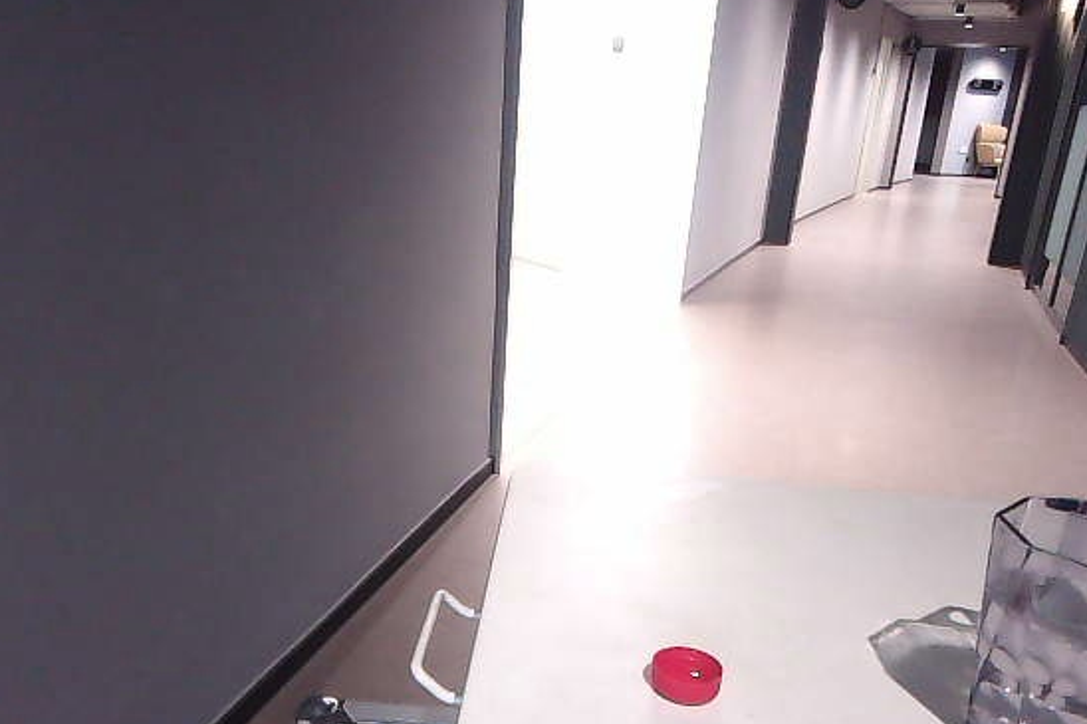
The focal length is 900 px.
The red cap lies at roughly 42.8 centimeters from the camera.
To fit around the red cap, the fingers should spread 3.5 centimeters.
Looking through the camera, the mug is about 37.0 centimeters away.
The estimated distance from the mug located at (1044, 645) to the red cap located at (687, 675) is 14.7 centimeters.
